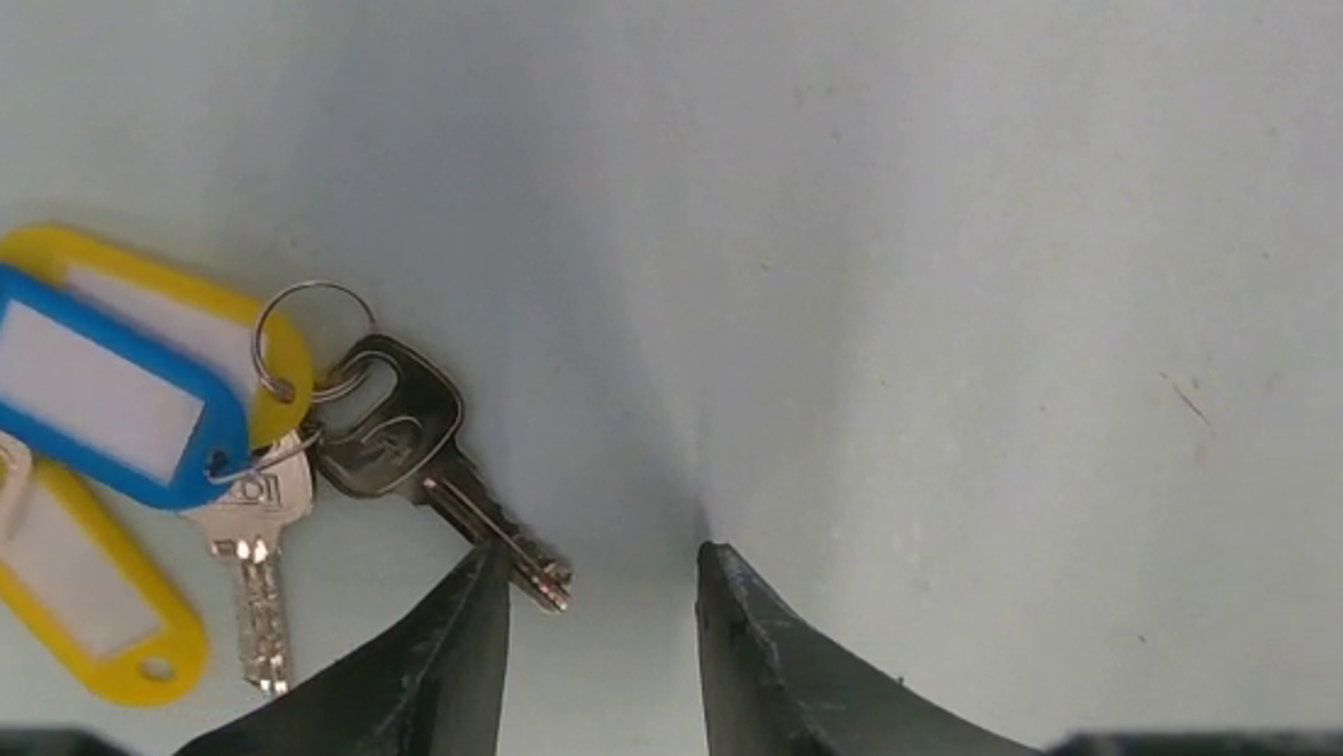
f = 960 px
How long is the yellow-tagged key at <79, 581> at its longest point?
~1.5 inches
Can you tell how far the yellow-tagged key at <79, 581> is from the camera?
~5.8 inches
